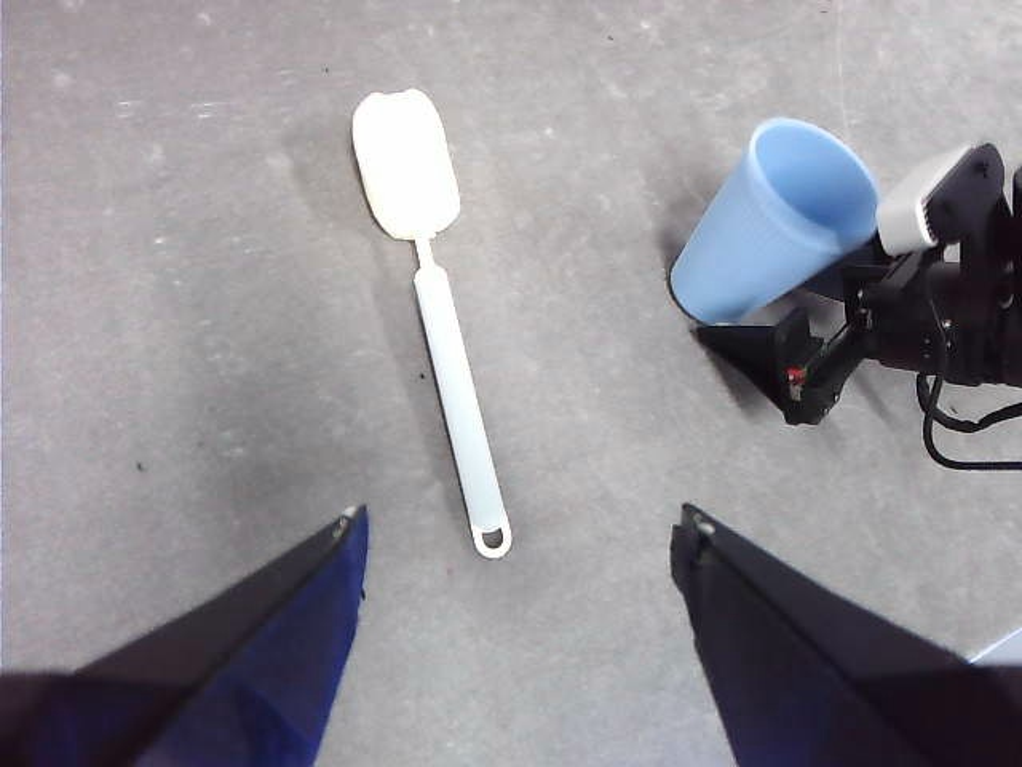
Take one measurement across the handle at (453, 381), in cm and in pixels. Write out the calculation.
Actual span: about 18.2 cm
Endpoints: (421, 248), (497, 557)
Apparent span = sqrt((497 - 421)^2 + (557 - 248)^2) = 318 px
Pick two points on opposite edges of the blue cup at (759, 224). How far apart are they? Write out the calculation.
Actual span: about 7.0 cm
Endpoints: (716, 197), (827, 266)
Apparent span = sqrt((827 - 716)^2 + (266 - 197)^2) = 131 px
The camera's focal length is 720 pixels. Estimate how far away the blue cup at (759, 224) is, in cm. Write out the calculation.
Depth = focal length * actual span / apparent span = 720 * 7.0 / 131 = 38.5 cm
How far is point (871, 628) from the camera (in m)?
0.087
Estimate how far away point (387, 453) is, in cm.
38.3
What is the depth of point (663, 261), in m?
0.486
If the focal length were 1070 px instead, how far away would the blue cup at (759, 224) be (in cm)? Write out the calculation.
Depth = focal length * actual span / apparent span = 1070 * 7.0 / 131 = 57.2 cm
